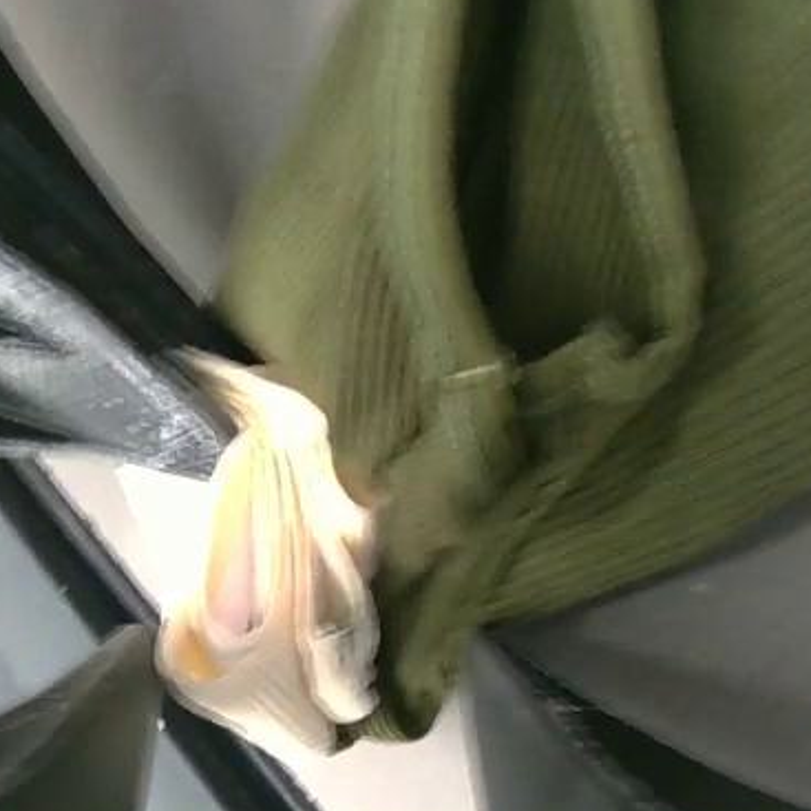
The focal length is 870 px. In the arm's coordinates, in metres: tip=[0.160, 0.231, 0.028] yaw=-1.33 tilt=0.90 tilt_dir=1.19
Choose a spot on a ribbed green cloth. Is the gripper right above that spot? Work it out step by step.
Ribbed green cloth: pixel (617, 266)
Going straight down, the gripper lands at: (314, 644)
Error right in the image ≈ 0.044 m
Error up in the image ≈ 0.065 m
Image right, in the arm's axes = (cos(yaw), sin(yaw)) = (cos(-1.33), sin(-1.33)) = (0.238, -0.971)
Image up, in the arm's axes = (-sin(yaw), cos(yaw)) = (0.971, 0.238)
Move = error right × image right + error up × image up = 0.044 × (0.238, -0.971) + 0.065 × (0.971, 0.238) = (0.074, -0.027) m
Goal = tip + move = (0.160, 0.231) + (0.074, -0.027) = (0.234, 0.204) m
Length of the move = √(0.074² + (-0.027)²) = 0.079 m
Lined up (within 0.02 m)? 0.079 ≥ 0.02, so no
